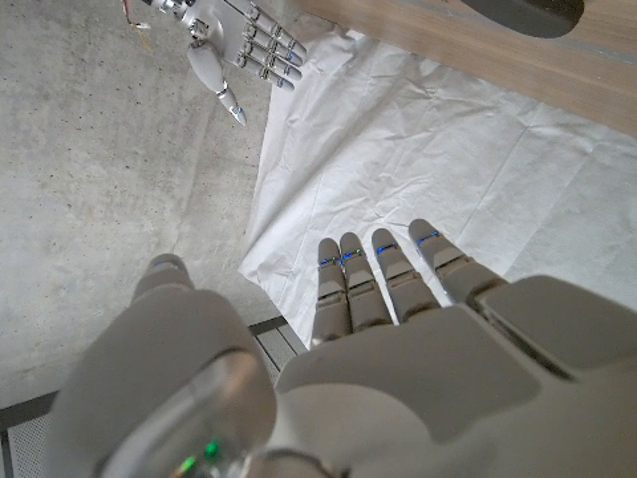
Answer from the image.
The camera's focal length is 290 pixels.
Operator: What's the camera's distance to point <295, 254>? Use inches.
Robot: 39.8 inches.
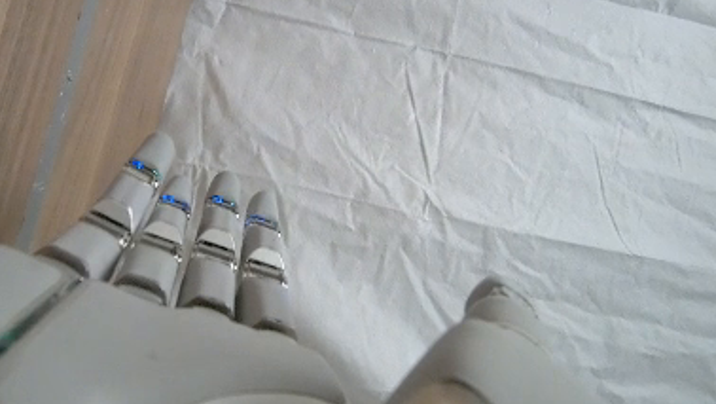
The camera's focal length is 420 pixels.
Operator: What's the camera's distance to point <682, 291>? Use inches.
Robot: 26.5 inches.
